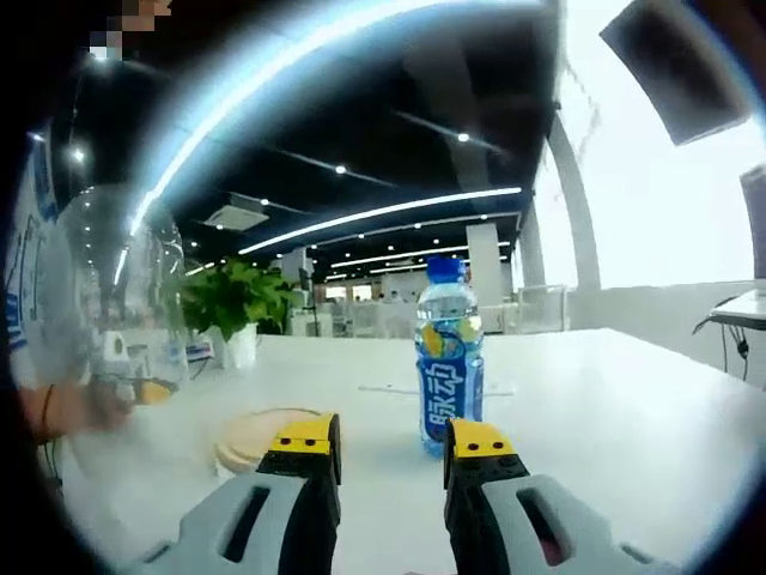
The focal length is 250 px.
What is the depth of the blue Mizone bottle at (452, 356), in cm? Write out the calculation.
Physical size ~ 6.4 cm
Opposite edges: (417, 358), (483, 355)
Size in pixels = sqrt((483 - 417)**2 + (358 - 355)**2) = 66 px
Distance = focal length * physical size / size in pixels = 250 * 6.4 / 66 = 24.2 cm
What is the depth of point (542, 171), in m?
2.96
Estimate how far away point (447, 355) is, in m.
0.22
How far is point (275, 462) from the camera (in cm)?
6.0
